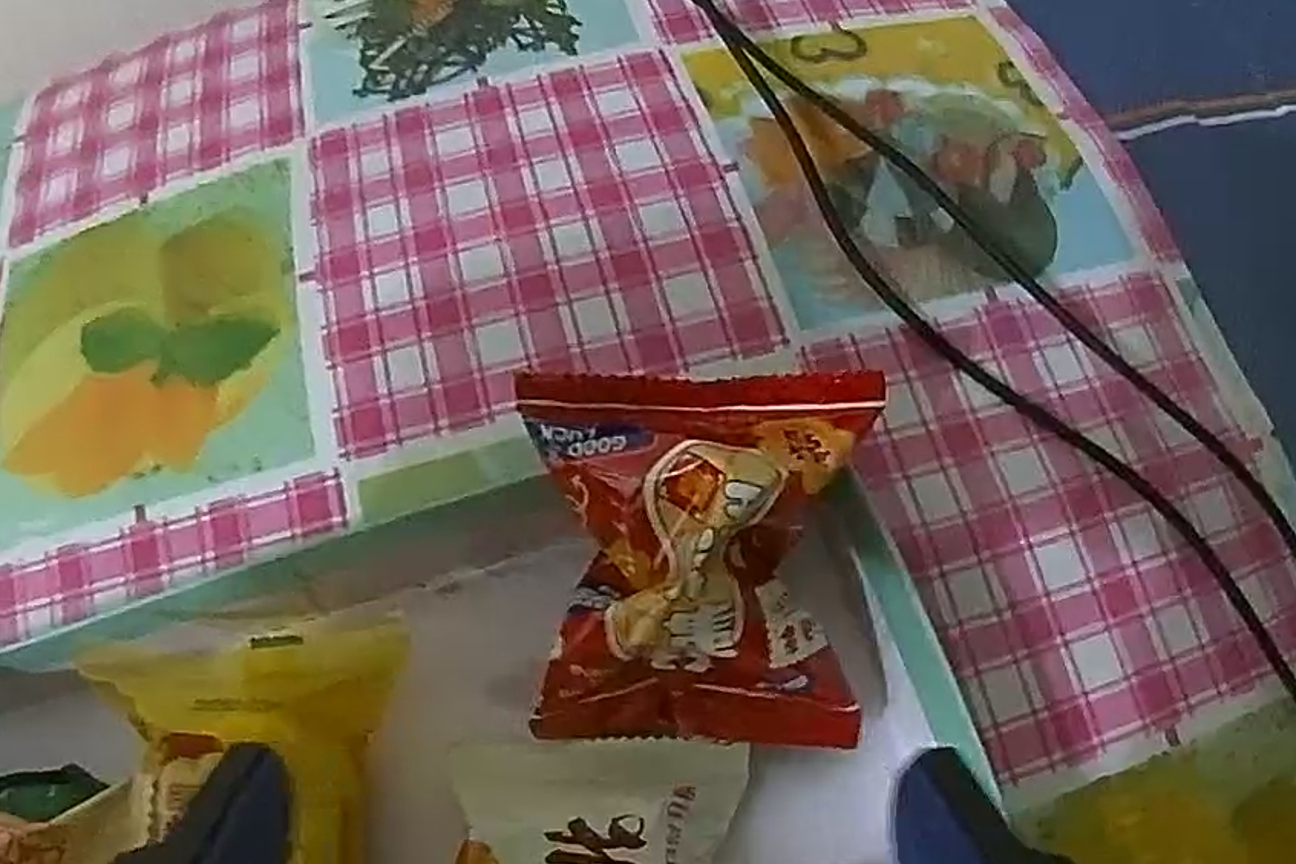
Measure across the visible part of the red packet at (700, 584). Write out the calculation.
Actual span ≈ 7.3 cm
Endpoints: (700, 382), (700, 737)
Span in pixels = 737 - 382 = 355 px
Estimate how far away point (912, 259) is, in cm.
24.6
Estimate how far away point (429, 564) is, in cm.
21.7
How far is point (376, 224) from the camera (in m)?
0.268
